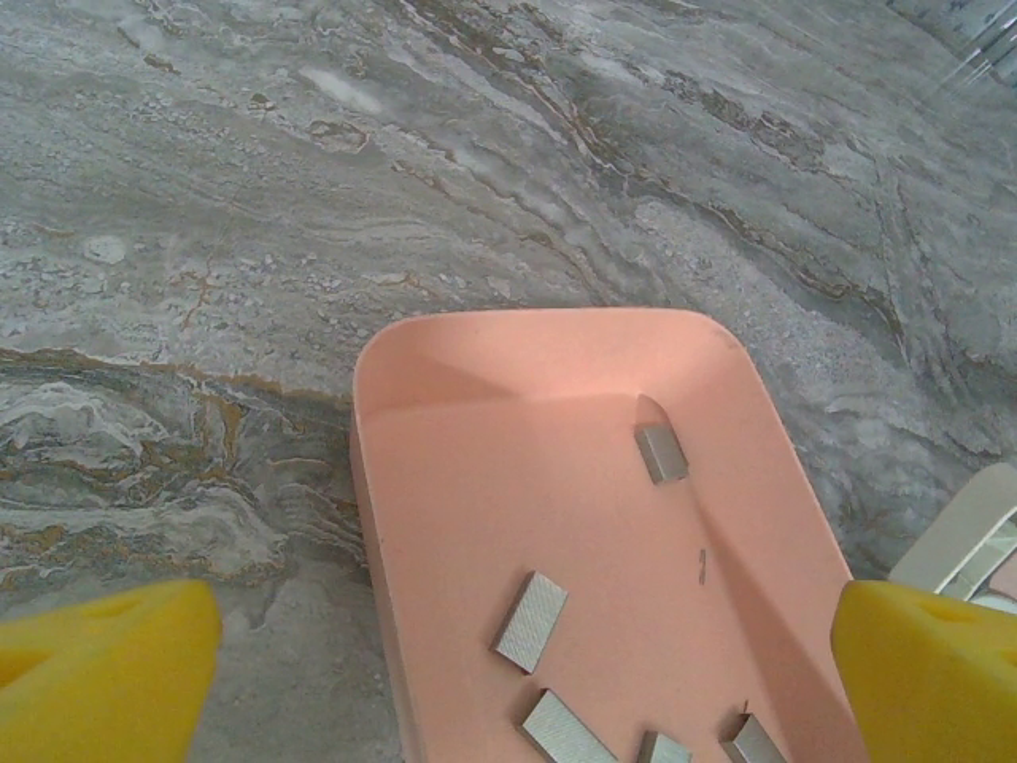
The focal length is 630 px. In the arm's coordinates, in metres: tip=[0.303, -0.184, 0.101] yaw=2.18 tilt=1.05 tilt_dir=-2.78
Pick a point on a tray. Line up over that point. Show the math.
Tray: pixel (477, 398)
Spot straight below the gripper: (396, 675)
Gap right in the image ≈ 0.017 m
Gap up in the image ≈ 0.082 m
Image right, in the arm's axes = (cos(yaw), sin(yaw)) = (cos(2.18), sin(2.18)) = (-0.572, 0.820)
Image up, in the arm's axes = (-sin(yaw), cos(yaw)) = (-0.820, -0.572)
Move = gap right × image right + gap up × image up = 0.017 × (-0.572, 0.820) + 0.082 × (-0.820, -0.572) = (-0.077, -0.033) m
New position = tip + move = (0.303, -0.184) + (-0.077, -0.033) = (0.226, -0.217) m
Length of the move = √((-0.077)² + (-0.033)²) = 0.084 m
Already lined up (within 0.02 m)? 0.084 ≥ 0.02, so no
